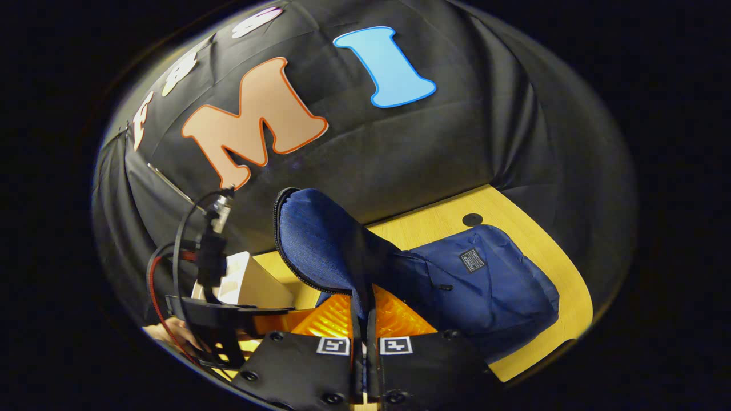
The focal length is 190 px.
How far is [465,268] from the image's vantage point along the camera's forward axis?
0.251 meters

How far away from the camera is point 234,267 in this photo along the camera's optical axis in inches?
14.37

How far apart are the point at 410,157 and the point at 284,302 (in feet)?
1.715

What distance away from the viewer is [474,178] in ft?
1.526

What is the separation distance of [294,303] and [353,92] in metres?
0.610

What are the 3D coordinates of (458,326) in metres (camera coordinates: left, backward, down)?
(-0.130, -0.185, 0.186)

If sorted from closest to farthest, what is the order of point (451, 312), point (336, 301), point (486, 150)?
1. point (336, 301)
2. point (451, 312)
3. point (486, 150)

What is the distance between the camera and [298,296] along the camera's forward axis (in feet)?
1.400

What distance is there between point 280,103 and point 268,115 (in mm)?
43

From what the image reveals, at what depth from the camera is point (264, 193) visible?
0.456 metres

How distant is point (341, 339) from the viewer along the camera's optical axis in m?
0.064

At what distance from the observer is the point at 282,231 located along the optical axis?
11.6 cm

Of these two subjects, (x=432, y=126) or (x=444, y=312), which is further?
(x=432, y=126)

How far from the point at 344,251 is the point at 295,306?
16.27 inches

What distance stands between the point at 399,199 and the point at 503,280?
358 mm

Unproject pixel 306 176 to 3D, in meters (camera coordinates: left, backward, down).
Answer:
(0.153, -0.439, -0.098)

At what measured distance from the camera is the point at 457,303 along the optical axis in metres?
0.213

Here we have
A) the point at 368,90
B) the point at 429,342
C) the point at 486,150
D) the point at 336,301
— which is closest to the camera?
the point at 429,342

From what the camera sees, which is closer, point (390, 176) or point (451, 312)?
point (451, 312)

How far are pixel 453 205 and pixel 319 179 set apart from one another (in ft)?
1.244

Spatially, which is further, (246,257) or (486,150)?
(486,150)

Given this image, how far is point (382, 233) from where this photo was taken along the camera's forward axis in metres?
0.507

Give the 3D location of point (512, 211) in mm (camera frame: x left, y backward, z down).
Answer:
(-378, -362, 2)
